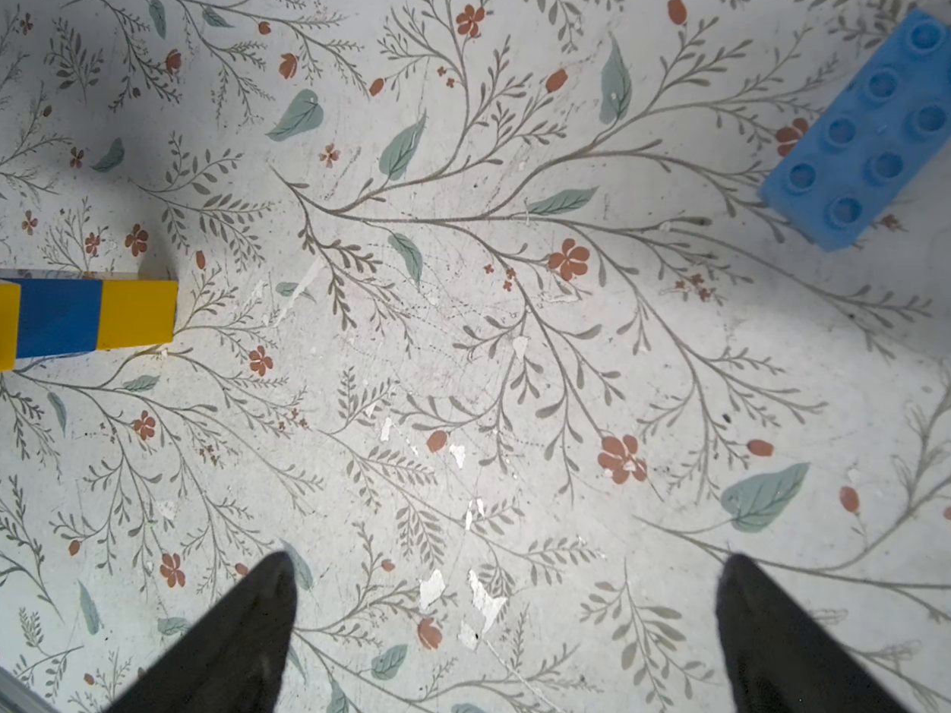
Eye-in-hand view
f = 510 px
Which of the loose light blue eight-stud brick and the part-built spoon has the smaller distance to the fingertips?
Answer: The loose light blue eight-stud brick is closer.
